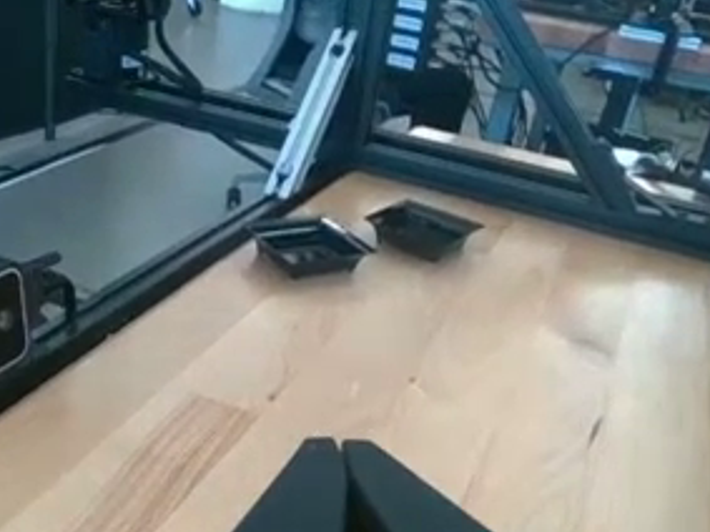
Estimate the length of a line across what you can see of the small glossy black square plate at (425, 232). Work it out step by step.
True size ≈ 6.4 cm
Opposite edges: (373, 213), (463, 245)
Size in the image = √((463 − 373)² + (245 − 213)²) = 96 px
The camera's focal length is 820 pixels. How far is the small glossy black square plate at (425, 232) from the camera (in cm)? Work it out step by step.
Distance = focal length × true size / size in the image = 820 × 6.4 / 96 = 54.7 cm
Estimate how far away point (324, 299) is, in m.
0.466
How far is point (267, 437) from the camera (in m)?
0.345
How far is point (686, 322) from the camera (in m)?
0.492
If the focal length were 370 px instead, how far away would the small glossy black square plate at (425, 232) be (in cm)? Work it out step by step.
Distance = focal length × true size / size in the image = 370 × 6.4 / 96 = 24.7 cm
